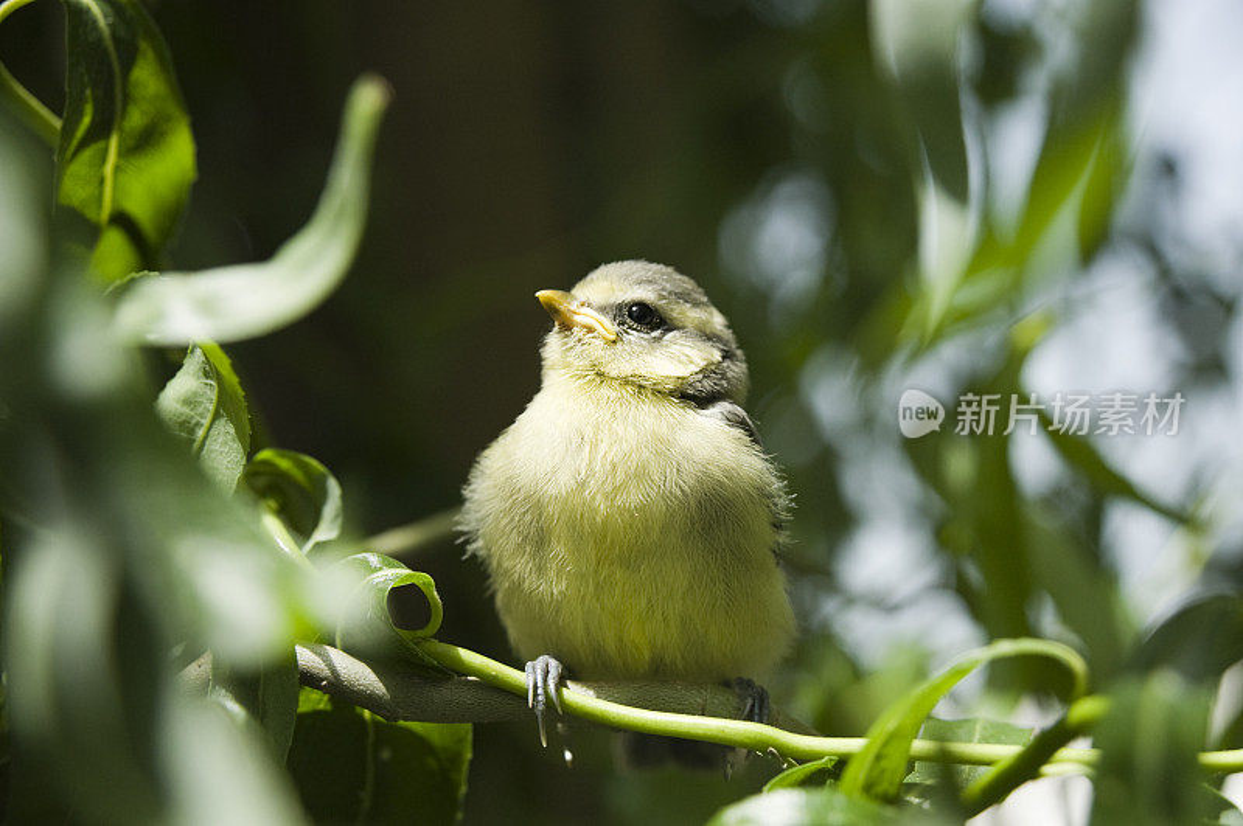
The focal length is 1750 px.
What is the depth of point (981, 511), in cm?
34.9
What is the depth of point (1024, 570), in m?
0.345
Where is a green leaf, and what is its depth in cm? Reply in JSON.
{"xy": [285, 269], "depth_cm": 26.1}
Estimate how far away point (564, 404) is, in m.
0.377
